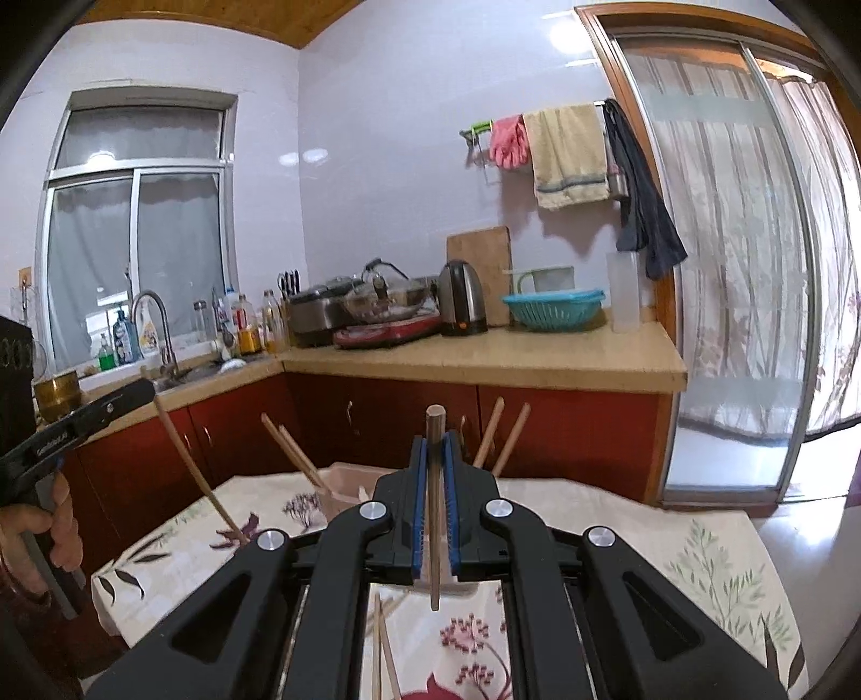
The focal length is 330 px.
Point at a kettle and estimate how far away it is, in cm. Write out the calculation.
Location: (458, 292)
Edge pixels: (437, 299), (483, 295)
Size in pixels = sqrt((483 - 437)**2 + (299 - 295)**2) = 46 px
Physical size ~ 13.8 cm
Distance = focal length * physical size / size in pixels = 330 * 13.8 / 46 = 99.0 cm
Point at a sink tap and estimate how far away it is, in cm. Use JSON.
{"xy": [168, 361], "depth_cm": 101.1}
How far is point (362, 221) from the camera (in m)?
1.421
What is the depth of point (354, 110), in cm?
128.9
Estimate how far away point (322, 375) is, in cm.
93.4
